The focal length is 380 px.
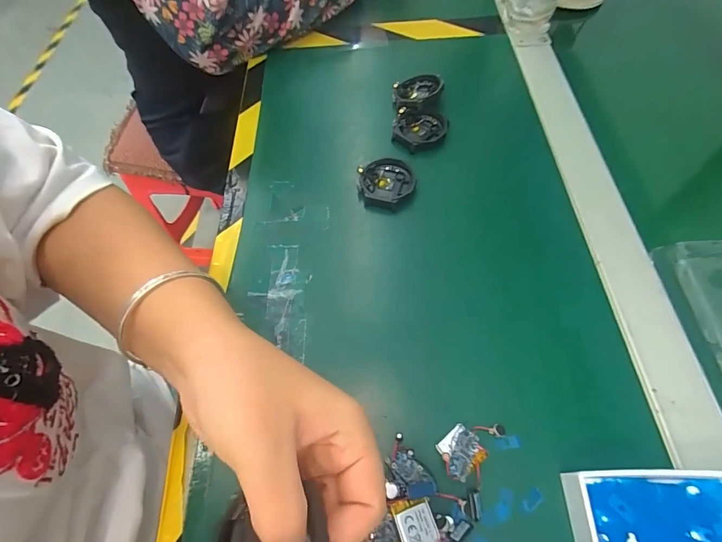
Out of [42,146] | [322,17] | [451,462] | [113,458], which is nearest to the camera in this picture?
[451,462]

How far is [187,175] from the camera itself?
2.252 feet

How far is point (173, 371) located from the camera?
18.8 cm

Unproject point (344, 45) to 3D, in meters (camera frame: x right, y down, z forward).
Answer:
(-0.020, -0.267, 0.446)

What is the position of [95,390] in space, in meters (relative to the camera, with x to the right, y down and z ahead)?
(-0.213, 0.096, 0.303)

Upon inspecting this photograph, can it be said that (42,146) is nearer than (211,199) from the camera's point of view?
Yes

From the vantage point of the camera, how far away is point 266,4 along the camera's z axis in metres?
0.411

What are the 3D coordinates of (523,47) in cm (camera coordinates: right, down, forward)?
(18.2, -25.1, 42.4)

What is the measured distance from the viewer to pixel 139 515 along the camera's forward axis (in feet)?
0.855

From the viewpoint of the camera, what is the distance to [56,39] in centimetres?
181.7

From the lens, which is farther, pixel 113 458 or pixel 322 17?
pixel 322 17

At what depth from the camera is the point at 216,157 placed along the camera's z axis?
24.71 inches

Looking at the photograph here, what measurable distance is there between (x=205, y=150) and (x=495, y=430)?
1.966ft

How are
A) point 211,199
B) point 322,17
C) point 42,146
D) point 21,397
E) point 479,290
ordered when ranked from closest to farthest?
point 21,397 → point 42,146 → point 322,17 → point 479,290 → point 211,199

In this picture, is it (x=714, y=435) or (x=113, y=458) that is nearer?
(x=714, y=435)

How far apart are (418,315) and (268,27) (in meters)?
0.447

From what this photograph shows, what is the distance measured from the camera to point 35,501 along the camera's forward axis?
0.608 feet

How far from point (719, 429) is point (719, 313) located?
0.090 meters

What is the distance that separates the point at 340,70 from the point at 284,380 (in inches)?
16.62

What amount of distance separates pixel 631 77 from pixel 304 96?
51.1 cm

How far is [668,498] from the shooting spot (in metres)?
0.211

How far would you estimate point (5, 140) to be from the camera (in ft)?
0.739

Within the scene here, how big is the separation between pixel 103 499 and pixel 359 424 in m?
0.201
